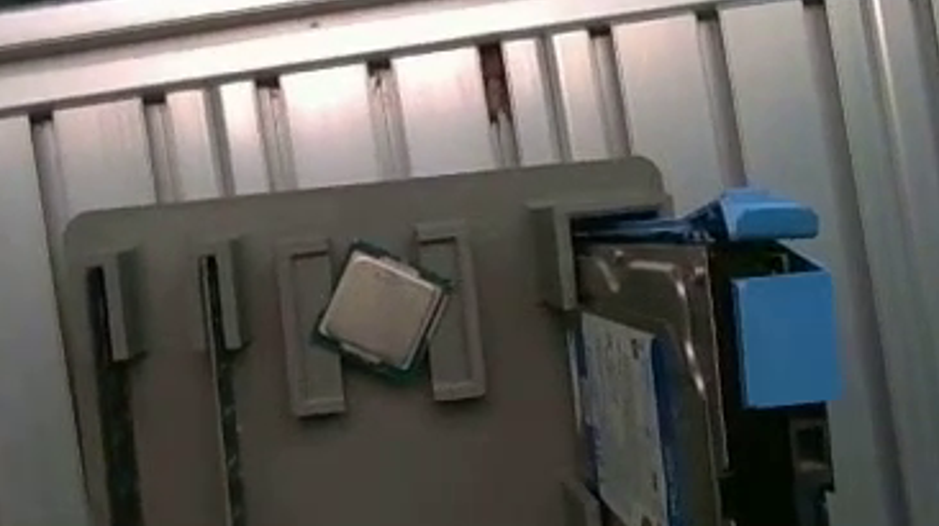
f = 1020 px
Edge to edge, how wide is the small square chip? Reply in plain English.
It measures about 3.5 centimeters.
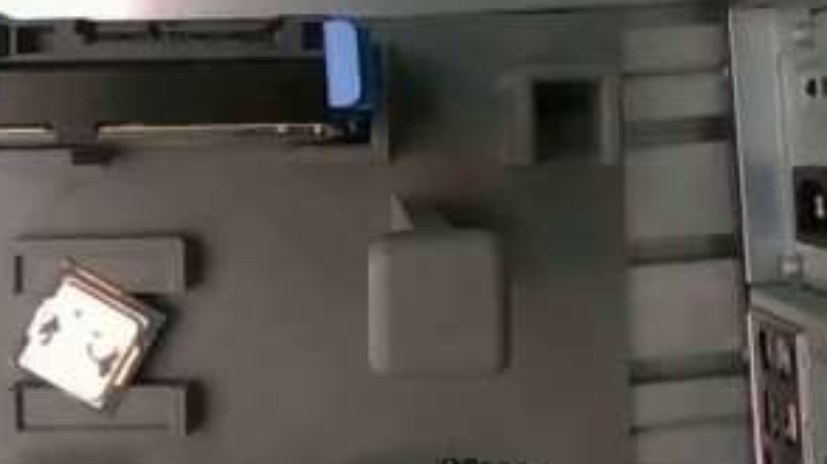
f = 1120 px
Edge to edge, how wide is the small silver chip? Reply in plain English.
It measures about 3.5 centimeters.
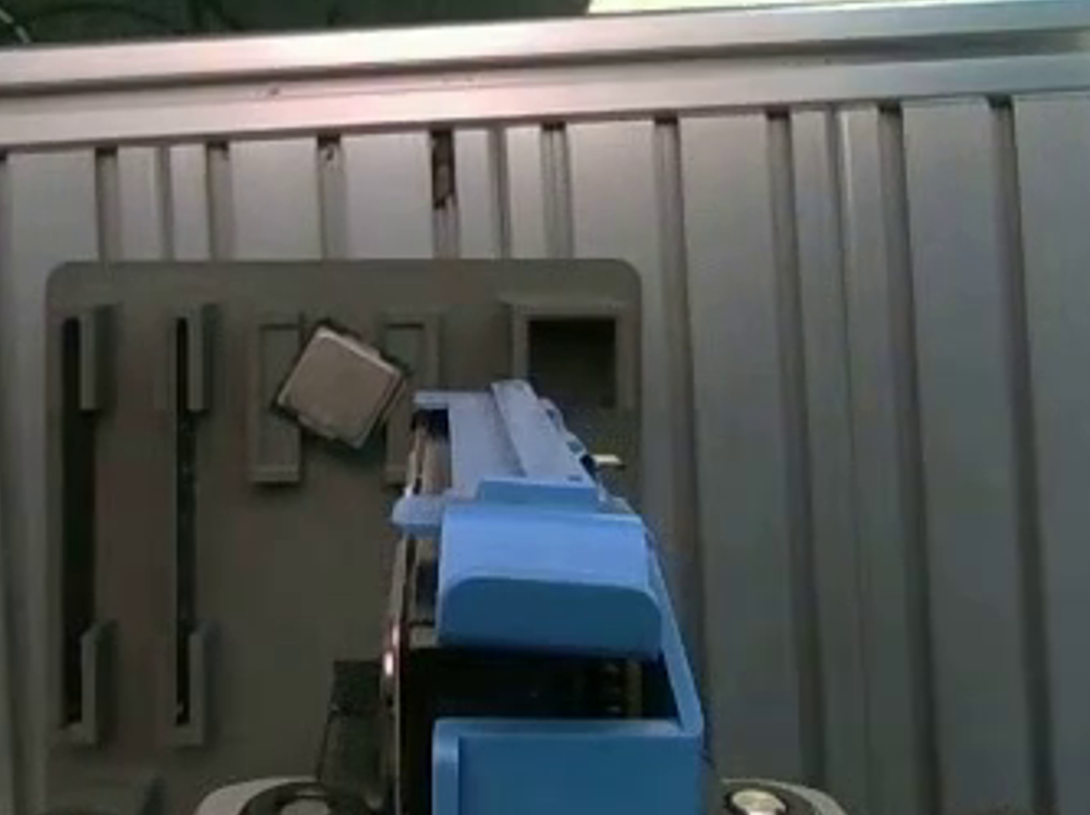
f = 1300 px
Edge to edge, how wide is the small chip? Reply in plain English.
It measures about 3.5 centimeters.
